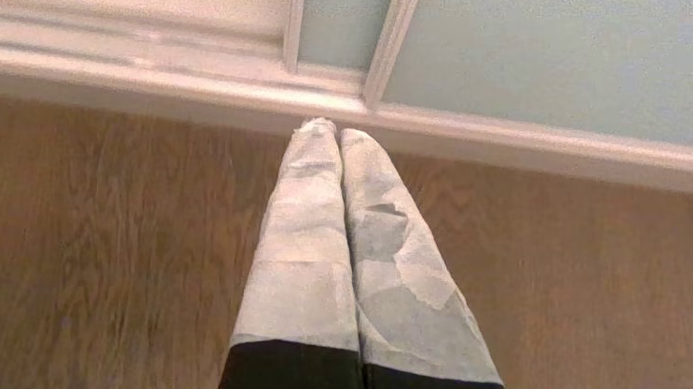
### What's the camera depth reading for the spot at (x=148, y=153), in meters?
0.73

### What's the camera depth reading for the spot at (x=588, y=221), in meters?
0.80

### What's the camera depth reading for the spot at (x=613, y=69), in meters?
0.63

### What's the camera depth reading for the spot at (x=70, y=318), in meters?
0.64

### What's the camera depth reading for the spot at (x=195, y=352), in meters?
0.65

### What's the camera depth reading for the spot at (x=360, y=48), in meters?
0.68

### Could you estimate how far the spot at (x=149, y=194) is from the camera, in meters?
0.71

